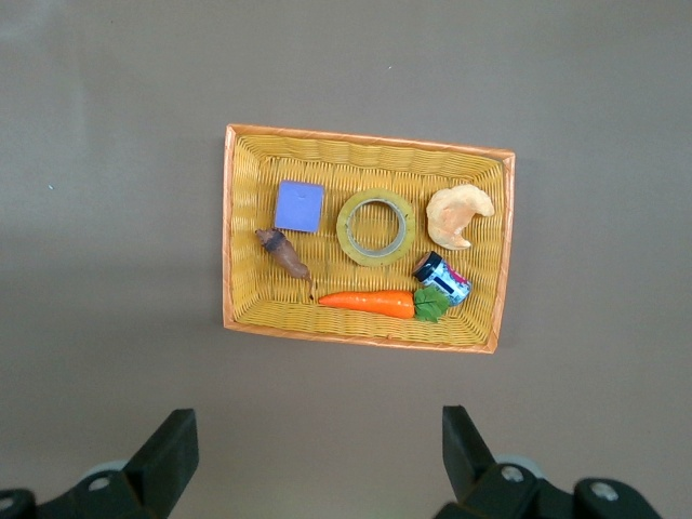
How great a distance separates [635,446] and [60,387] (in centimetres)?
92.9

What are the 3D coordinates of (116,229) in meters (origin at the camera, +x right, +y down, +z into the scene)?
(-0.354, -0.048, 0.633)

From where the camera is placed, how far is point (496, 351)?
2.149 feet

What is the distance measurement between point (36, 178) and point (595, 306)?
877 mm

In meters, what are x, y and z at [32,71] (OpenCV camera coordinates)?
(-0.462, -0.277, 0.608)

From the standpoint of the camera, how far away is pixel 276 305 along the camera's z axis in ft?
2.069

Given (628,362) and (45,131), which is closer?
(45,131)

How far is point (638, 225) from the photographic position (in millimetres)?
633

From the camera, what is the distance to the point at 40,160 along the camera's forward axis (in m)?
0.622

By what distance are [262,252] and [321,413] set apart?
0.893 ft

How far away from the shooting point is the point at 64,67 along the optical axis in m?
0.607

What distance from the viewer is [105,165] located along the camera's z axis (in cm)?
62.3

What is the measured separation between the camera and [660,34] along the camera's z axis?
0.602 metres

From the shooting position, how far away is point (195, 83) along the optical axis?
2.001 ft

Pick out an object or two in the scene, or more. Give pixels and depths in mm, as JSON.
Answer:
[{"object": "tape", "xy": [348, 229], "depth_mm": 602}]

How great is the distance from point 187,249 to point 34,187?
0.248 metres
